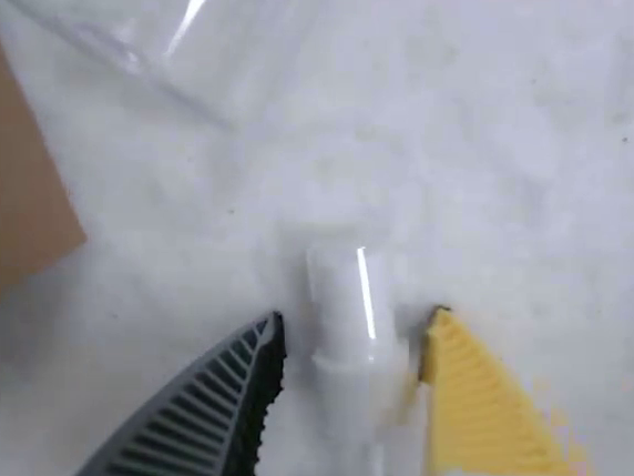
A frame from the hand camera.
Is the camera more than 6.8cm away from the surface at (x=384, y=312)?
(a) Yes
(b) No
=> (a)
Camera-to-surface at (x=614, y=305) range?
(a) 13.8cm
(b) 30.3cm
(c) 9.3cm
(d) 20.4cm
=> (a)
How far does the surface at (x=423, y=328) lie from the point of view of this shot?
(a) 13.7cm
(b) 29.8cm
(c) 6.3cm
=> (a)
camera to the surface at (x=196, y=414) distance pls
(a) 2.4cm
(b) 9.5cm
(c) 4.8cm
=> (b)
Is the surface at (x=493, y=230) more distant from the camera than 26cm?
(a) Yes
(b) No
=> (b)
